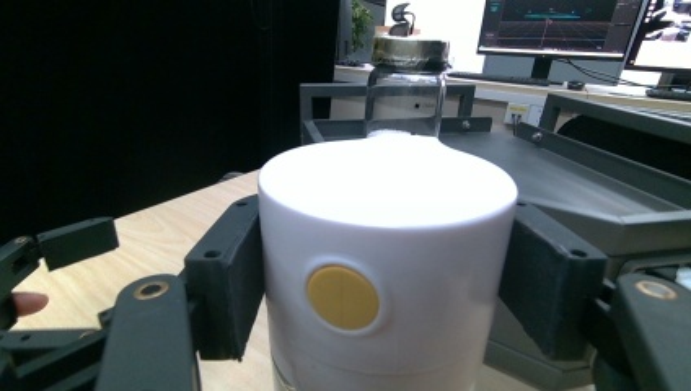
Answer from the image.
range to the container at column 383, row 269 ... 6.6 cm
the container at column 383, row 269 / point column 463, row 166 distance ... 3.7 cm
point column 224, row 142 distance from viewpoint ... 165.7 cm
depth order point column 150, row 339 vs point column 54, row 157 - farther ... point column 54, row 157
